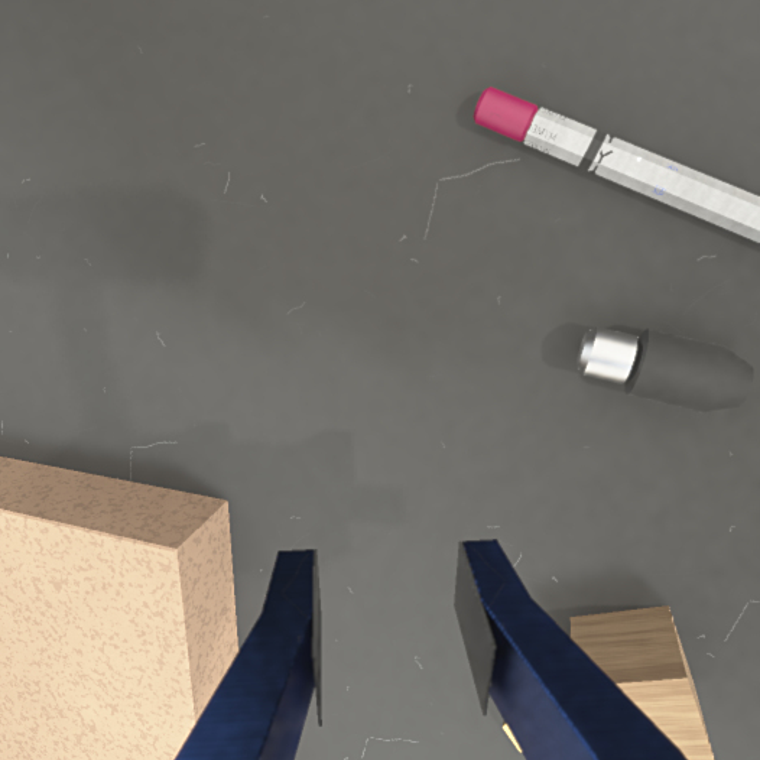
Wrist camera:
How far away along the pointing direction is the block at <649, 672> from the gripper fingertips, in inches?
0.5 inches.
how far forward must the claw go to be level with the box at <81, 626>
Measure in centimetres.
7.2 centimetres.
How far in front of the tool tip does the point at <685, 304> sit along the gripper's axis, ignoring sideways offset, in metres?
0.052 metres.
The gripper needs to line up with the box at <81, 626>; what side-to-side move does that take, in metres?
0.106 metres to the left.
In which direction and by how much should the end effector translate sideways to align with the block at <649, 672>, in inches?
3.0 inches to the right.
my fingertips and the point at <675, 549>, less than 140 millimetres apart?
Yes.
